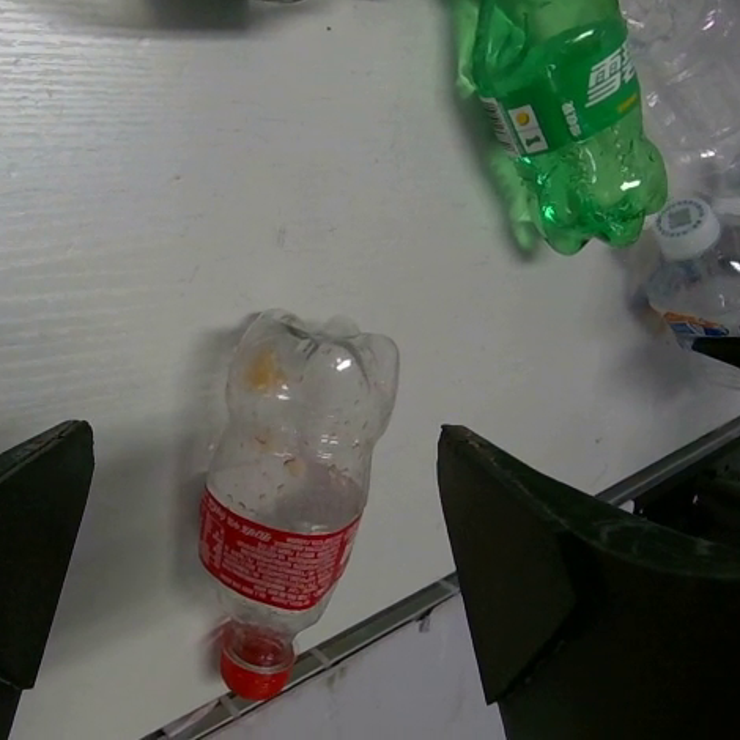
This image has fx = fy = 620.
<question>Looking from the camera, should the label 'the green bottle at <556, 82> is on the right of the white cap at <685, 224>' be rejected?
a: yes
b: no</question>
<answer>a</answer>
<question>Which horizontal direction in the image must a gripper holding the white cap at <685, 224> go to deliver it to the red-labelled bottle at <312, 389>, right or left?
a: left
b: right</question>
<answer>a</answer>
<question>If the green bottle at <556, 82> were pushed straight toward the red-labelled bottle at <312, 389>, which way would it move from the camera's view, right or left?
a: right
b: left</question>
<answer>b</answer>
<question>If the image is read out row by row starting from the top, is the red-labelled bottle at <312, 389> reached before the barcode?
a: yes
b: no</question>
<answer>b</answer>
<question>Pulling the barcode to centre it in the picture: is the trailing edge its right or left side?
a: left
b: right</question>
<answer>b</answer>
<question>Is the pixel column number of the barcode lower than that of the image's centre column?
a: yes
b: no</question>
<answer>b</answer>
